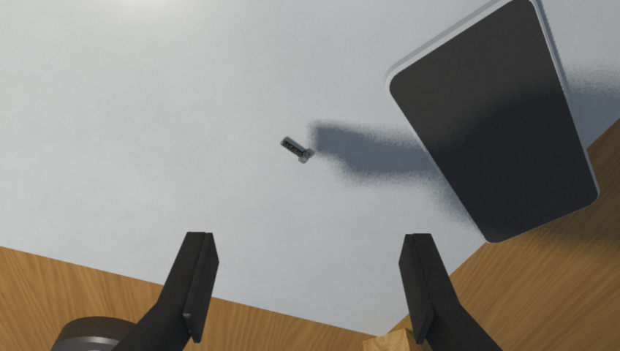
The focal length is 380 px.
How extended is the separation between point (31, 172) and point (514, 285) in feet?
1.163

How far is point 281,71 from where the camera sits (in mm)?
190

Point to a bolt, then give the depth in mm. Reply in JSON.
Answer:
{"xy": [295, 151], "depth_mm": 214}

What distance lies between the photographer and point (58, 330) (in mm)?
338

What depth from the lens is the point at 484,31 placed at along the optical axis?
0.171 metres

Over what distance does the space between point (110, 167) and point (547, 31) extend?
0.806 ft

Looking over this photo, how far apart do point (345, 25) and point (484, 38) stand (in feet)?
0.210

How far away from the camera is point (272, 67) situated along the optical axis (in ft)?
0.620

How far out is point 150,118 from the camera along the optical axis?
0.206 metres

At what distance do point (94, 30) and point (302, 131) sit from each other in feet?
0.366

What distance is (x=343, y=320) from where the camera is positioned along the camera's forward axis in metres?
0.331

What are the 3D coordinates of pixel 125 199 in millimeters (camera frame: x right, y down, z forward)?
(-118, 15, 241)

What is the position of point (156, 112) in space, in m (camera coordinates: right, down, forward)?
(-0.083, -0.034, 0.203)

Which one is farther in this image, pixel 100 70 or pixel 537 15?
pixel 100 70

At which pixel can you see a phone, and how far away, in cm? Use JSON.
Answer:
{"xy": [496, 120], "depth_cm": 20.0}

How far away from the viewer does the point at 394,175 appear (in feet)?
0.761

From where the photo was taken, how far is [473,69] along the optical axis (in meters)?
0.182

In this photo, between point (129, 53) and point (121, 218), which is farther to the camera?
point (121, 218)

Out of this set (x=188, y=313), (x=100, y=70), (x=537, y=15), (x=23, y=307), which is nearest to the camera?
(x=188, y=313)
